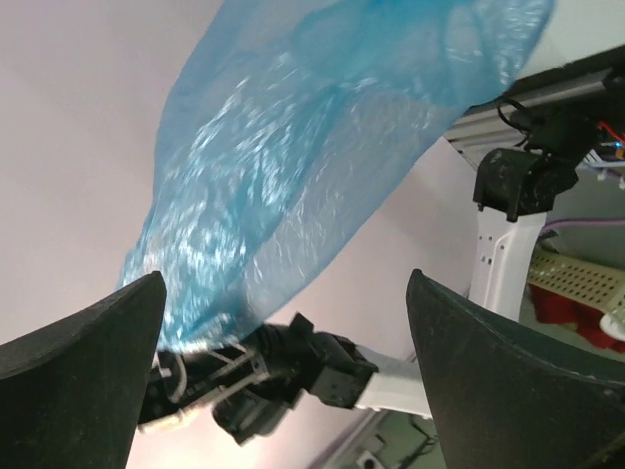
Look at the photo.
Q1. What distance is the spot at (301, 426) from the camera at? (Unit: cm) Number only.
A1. 83.3

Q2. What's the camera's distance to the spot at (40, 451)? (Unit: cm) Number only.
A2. 7.2

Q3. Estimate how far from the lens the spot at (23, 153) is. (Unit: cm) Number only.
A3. 68.4

